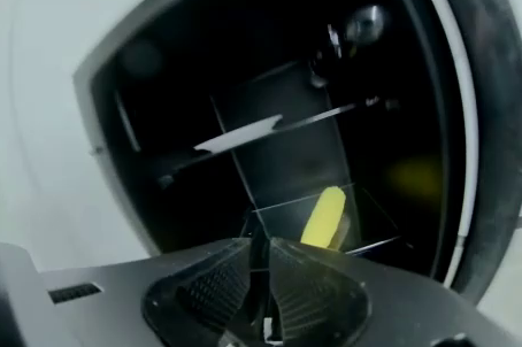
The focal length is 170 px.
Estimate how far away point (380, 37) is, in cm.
12.1
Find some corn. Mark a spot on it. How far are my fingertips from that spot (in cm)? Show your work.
Where the fingertips would meet: at (255, 237), depth ≈ 10.7 cm
Corn: at (324, 217), depth ≈ 27.8 cm
Ahead = object depth - fingertip depth = 27.8 - 10.7 = 17.1 cm
Right of the fingertips ≈ 10.7 cm
Down from the fingertips ≈ 5.3 cm
Distance = √(ahead² + right² + down²) = √(17.1² + 10.7² + 5.3²) = 20.9 cm
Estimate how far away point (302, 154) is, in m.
0.444
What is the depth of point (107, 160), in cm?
16.1
